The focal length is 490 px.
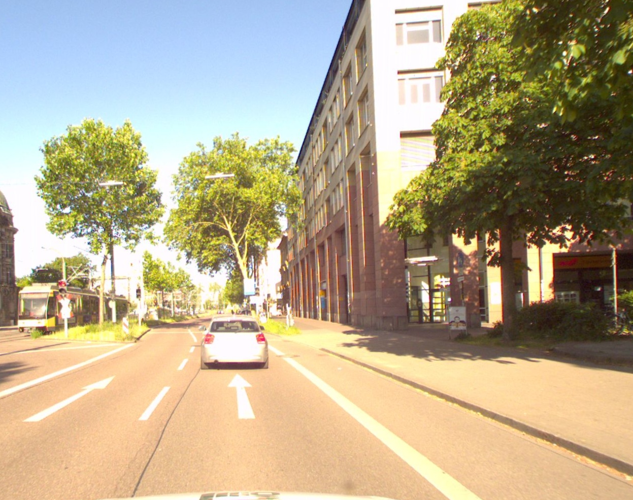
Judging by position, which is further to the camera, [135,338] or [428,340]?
[135,338]

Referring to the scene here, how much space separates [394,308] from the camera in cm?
2713

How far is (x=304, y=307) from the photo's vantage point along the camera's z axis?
63971 mm

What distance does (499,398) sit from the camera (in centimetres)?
791

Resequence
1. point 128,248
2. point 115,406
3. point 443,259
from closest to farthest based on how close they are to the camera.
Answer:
point 115,406
point 128,248
point 443,259

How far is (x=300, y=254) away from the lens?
64.2 meters

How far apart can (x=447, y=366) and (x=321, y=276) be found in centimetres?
3774

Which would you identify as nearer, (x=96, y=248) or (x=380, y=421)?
(x=380, y=421)

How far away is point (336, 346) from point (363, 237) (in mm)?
13414

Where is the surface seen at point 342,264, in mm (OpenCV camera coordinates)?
(1727, 1208, 40006)

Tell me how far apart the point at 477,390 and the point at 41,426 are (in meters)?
6.90

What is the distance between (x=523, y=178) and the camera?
13901 mm

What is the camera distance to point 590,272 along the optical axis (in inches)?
1351

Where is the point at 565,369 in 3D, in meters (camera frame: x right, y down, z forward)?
(4.84, 2.39, 10.62)

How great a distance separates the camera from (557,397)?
7.87 metres

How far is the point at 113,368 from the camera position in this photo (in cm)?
1231

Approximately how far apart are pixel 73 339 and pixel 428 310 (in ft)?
79.6

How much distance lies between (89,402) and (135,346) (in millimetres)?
13418

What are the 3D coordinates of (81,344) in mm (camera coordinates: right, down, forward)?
(-11102, 4322, 21414)

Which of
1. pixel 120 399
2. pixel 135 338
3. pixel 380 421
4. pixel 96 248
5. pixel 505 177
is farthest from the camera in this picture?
pixel 96 248

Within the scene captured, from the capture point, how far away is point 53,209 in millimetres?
30222

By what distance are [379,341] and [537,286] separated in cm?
1168

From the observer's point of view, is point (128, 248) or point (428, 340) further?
point (128, 248)
